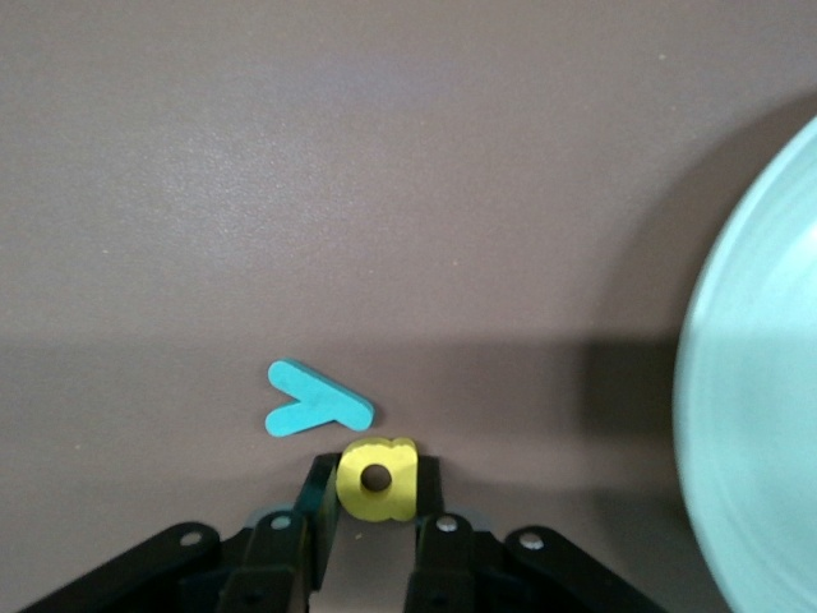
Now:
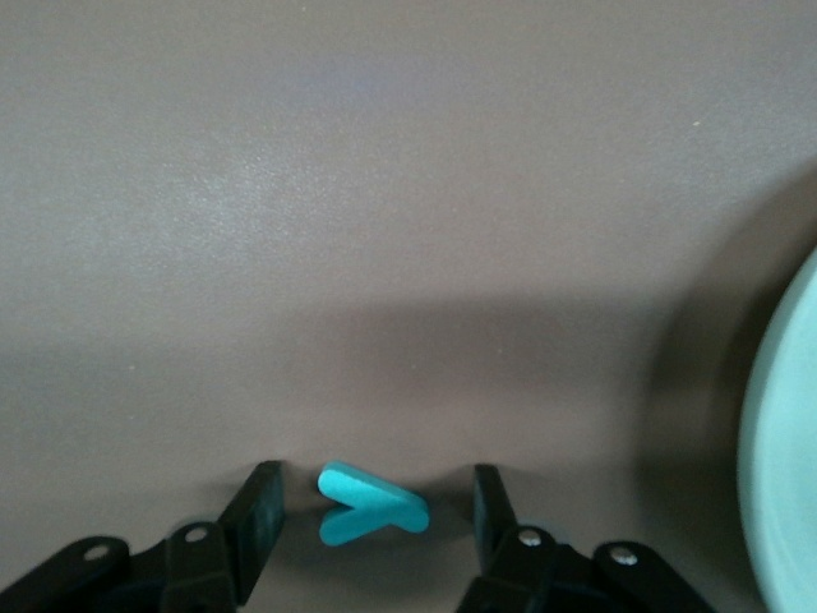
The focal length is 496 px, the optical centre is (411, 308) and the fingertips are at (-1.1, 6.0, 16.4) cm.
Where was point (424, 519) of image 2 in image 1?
[366, 419]
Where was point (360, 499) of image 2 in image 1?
[307, 393]
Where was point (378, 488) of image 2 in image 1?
[326, 385]
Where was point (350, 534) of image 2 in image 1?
[294, 427]
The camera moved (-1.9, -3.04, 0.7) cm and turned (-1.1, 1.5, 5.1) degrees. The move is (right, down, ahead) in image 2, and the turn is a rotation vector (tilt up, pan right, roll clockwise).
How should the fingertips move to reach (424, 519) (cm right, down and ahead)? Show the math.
Match in image 1: (366, 419)
Lens distortion: small
With the camera's turn undone = (366, 419) rotated by (1.1, -1.5, -5.1) degrees = (363, 413)
Disparity in y = 413 − 519 = -106 px
Pixels from centre = 413 − 308 = 105 px
Depth = (focal length × move down − pixels from centre × move ahead) / disparity = (496 × (-3.04) − 105 × 0.7) / (-106) = (-1507.84 − 73.5) / (-106) = -1581.34 / (-106) = 14.9 cm
Right of the camera = (x − centre x) × depth / focal length = (424 − 411) × 14.9 / 496 = 0.4 cm
Down from the camera = (y − centre y) × depth / focal length = (519 − 308) × 14.9 / 496 = 6.3 cm
From the fingertips = (right, down, depth) − fingertips = (0.4, 6.3, 14.9) − (-1.1, 6.0, 16.4) = (1.5, 0.3, -1.5) cm
If I closed now, would that point be between the fingertips? yes
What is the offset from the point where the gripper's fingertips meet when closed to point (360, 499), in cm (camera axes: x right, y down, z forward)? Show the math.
Match in image 1: (307, 393)
Lens distortion: small
With the camera's turn undone = (307, 393) rotated by (1.1, -1.5, -5.1) degrees = (301, 393)
Disparity in y = 393 − 499 = -106 px
Pixels from centre = 393 − 308 = 85 px
Depth = (focal length × move down − pixels from centre × move ahead) / disparity = (496 × (-3.04) − 85 × 0.7) / (-106) = (-1507.84 − 59.5) / (-106) = -1567.34 / (-106) = 14.8 cm
Right of the camera = (x − centre x) × depth / focal length = (360 − 411) × 14.8 / 496 = -1.5 cm
Down from the camera = (y − centre y) × depth / focal length = (499 − 308) × 14.8 / 496 = 5.7 cm
From the fingertips = (right, down, depth) − fingertips = (-1.5, 5.7, 14.8) − (-1.1, 6.0, 16.4) = (-0.4, -0.3, -1.6) cm
If I closed now, would that point be between the fingertips? yes
